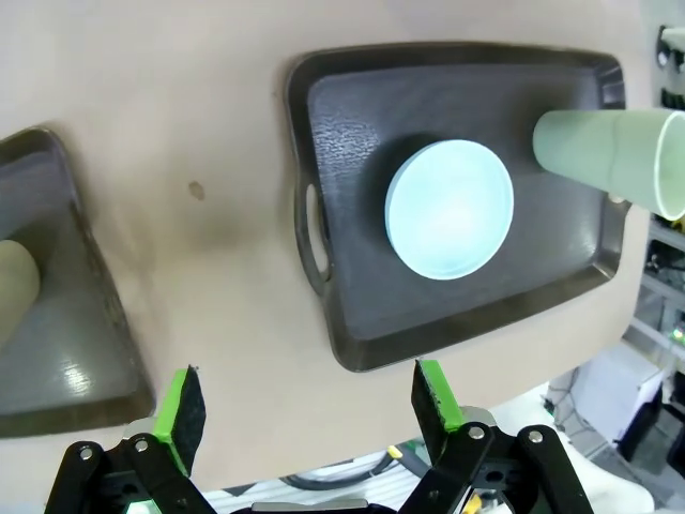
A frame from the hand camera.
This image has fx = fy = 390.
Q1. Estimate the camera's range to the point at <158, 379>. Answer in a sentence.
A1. Along the camera's viewing axis, the point at <158, 379> is 34.6 centimetres out.

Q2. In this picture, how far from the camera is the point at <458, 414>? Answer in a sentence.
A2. The z-distance from the camera to the point at <458, 414> is 10.8 centimetres.

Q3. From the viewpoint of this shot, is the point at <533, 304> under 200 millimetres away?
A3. no

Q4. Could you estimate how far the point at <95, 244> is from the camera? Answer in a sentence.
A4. Relative to the camera, the point at <95, 244> sits at a depth of 28.8 centimetres.

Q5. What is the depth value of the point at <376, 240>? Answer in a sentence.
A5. Looking through the camera, the point at <376, 240> is about 34.6 centimetres away.

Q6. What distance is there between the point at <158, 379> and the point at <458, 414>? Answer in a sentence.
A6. The estimated distance from the point at <458, 414> to the point at <158, 379> is 32.8 centimetres.

